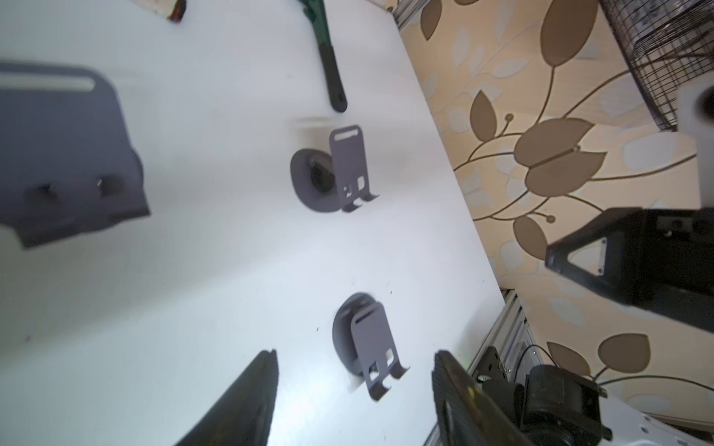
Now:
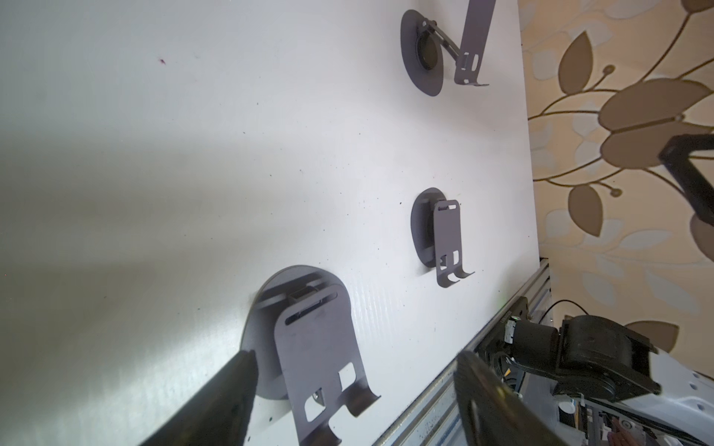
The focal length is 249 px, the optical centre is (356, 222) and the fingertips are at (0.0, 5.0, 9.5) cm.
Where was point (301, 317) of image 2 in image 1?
out of view
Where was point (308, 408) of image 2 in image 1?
out of view
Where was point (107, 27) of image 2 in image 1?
out of view
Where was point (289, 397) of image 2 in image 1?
out of view
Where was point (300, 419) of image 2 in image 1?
out of view
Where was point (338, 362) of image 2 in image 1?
out of view
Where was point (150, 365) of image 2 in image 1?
out of view
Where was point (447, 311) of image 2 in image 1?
[392, 416]
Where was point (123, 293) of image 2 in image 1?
out of view
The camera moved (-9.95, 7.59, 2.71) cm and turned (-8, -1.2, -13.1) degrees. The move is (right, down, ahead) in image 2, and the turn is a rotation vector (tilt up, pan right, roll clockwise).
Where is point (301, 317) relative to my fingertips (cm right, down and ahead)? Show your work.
Same point in image 1: out of view, so can't triangulate
Depth by eye ~ 15.8 cm
Right of the camera ~ -3.5 cm
Down from the camera ~ 5.6 cm
Offset = (right, down, depth) - fingertips = (-3.5, 5.6, 15.8) - (0.0, 5.0, 9.5) = (-3.5, 0.6, 6.3) cm
Would the fingertips close on that exact spot? no
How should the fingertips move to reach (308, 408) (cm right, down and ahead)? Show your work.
Same point in image 1: out of view, so can't triangulate
Depth by eye ~ 16.0 cm
Right of the camera ~ -3.1 cm
Down from the camera ~ 11.2 cm
Offset = (right, down, depth) - fingertips = (-3.1, 11.2, 16.0) - (0.0, 5.0, 9.5) = (-3.1, 6.2, 6.5) cm
Would the fingertips close on that exact spot? no
